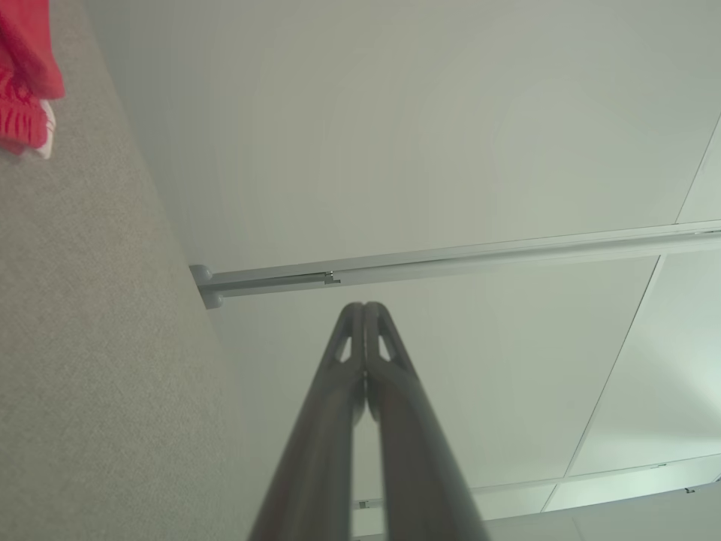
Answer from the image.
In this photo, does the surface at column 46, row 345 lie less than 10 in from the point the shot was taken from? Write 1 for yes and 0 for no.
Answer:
1
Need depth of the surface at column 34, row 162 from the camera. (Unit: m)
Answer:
I'd say 0.16 m.
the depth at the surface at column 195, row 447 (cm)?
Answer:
Somewhere near 30 cm.
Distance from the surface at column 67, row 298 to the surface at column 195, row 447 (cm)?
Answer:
About 17 cm.
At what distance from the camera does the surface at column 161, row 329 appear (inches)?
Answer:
I'd say 10 in.
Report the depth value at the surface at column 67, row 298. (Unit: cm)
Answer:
Roughly 18 cm from the viewpoint.
